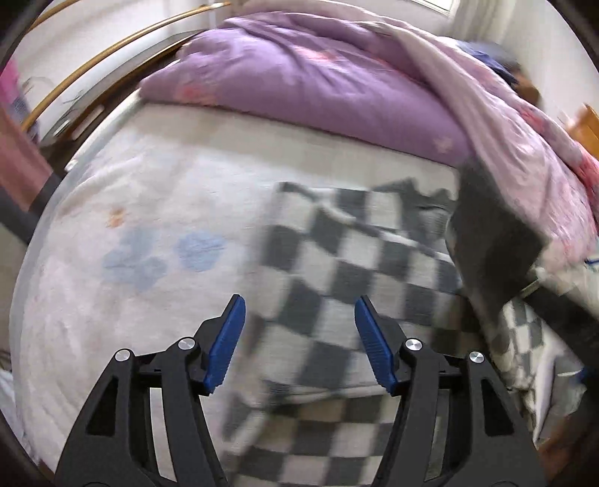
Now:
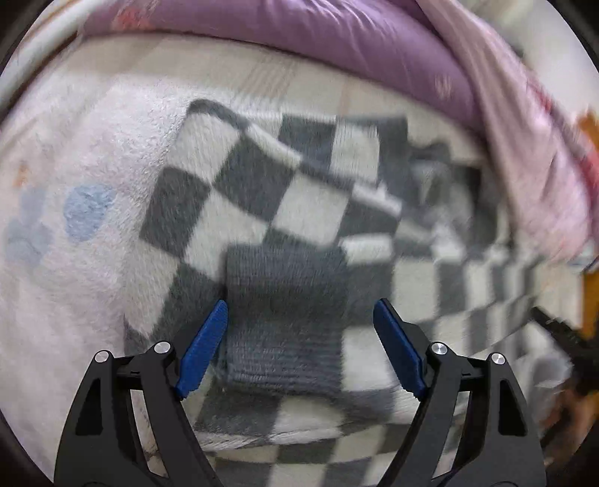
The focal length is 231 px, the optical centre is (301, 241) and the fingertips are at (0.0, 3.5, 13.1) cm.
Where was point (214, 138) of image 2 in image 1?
[300, 207]
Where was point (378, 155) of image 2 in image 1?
[395, 211]
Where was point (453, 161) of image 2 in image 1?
[452, 203]
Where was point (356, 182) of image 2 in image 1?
[382, 231]
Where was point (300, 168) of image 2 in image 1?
[350, 224]
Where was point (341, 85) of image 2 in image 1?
[369, 158]
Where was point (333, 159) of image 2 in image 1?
[368, 217]
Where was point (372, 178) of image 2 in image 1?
[393, 227]
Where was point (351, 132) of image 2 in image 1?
[378, 197]
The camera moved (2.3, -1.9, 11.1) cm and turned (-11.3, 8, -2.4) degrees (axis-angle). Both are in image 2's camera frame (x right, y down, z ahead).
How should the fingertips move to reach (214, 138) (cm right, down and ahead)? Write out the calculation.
Match in image 1: (300, 207)
Lens distortion: too large to triangulate
Estimated depth ~ 14.2 cm
Right of the camera ~ -6.1 cm
Down from the camera ~ -7.2 cm
Offset = (right, down, depth) - fingertips = (-6.1, -7.2, 14.2) - (0.0, 3.5, 13.1) = (-6.1, -10.7, 1.1) cm
Would the fingertips close on that exact spot? no
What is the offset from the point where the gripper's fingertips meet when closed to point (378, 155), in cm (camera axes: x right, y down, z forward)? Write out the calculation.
Match in image 1: (395, 211)
Lens distortion: too large to triangulate
Estimated depth ~ 19.6 cm
Right of the camera ~ 7.2 cm
Down from the camera ~ -8.0 cm
Offset = (right, down, depth) - fingertips = (7.2, -8.0, 19.6) - (0.0, 3.5, 13.1) = (7.2, -11.5, 6.5) cm
Would the fingertips close on that exact spot? no
